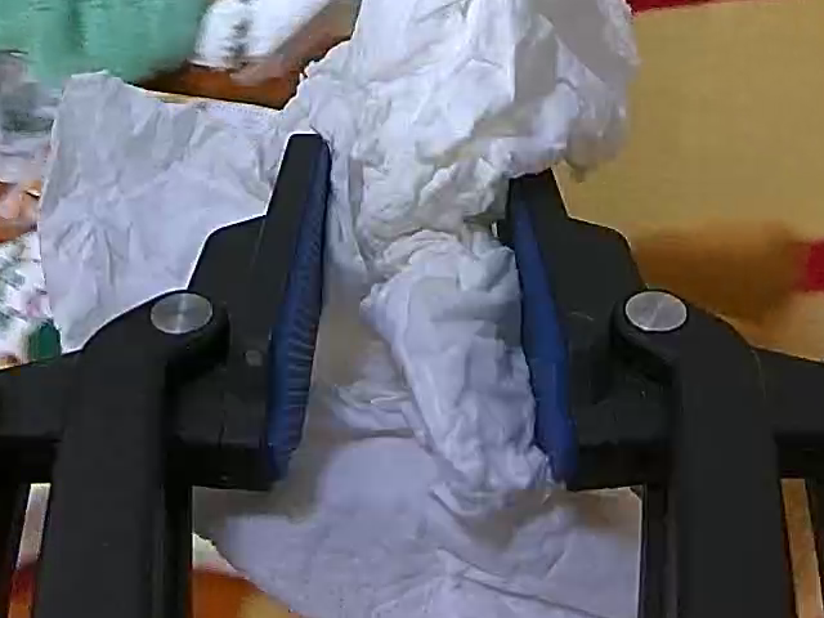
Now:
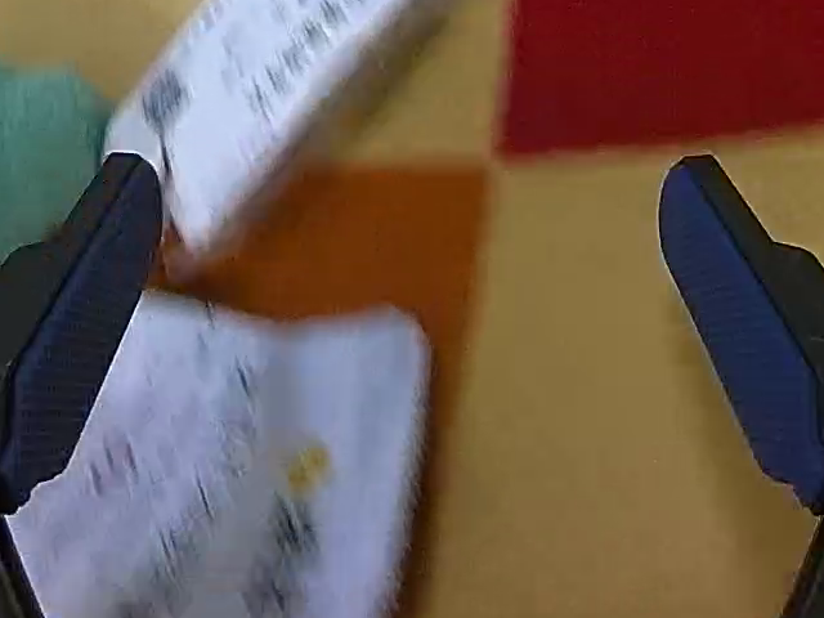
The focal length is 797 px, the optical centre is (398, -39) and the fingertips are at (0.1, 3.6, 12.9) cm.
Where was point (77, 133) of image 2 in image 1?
[190, 11]
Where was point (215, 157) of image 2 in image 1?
[279, 17]
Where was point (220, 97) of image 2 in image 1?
out of view
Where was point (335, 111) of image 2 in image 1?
out of view
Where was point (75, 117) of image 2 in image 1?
[190, 4]
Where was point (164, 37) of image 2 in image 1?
out of view
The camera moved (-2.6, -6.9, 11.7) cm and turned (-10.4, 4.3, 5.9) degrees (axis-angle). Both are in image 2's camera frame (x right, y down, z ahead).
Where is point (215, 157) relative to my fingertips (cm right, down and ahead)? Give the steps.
Same point in image 1: (279, 17)
Lens distortion: small
Corrected for the turn = (279, 17) rotated by (10.4, -4.3, -5.9) degrees = (216, -113)
Disparity in y = -113 - 157 = -270 px
Pixels from centre = -113 - (-39) = -74 px
Depth = (focal length * move down - pixels from centre * move ahead) / disparity = (797 * (-6.9) - (-74) * 11.7) / (-270) = (-5499.3 - (-865.8)) / (-270) = -4633.5 / (-270) = 17.2 cm
Right of the camera ~ -4.1 cm
Down from the camera ~ 4.4 cm
Offset = (right, down, depth) - fingertips = (-4.1, 4.4, 17.2) - (0.1, 3.6, 12.9) = (-4.2, 0.8, 4.3) cm
Is that point where the fingertips would close? no
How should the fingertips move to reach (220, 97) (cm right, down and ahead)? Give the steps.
Same point in image 1: out of view, so can't triangulate
Depth by eye ~ 17.2 cm
Right of the camera = (x - centre x) * depth / focal length = (220 - 398) * 17.2 / 797 = -3.8 cm
Down from the camera = (y - centre y) * depth / focal length = (97 - (-39)) * 17.2 / 797 = 2.9 cm
Offset = (right, down, depth) - fingertips = (-3.8, 2.9, 17.2) - (0.1, 3.6, 12.9) = (-3.9, -0.7, 4.3) cm
Is that point where the fingertips would close? no
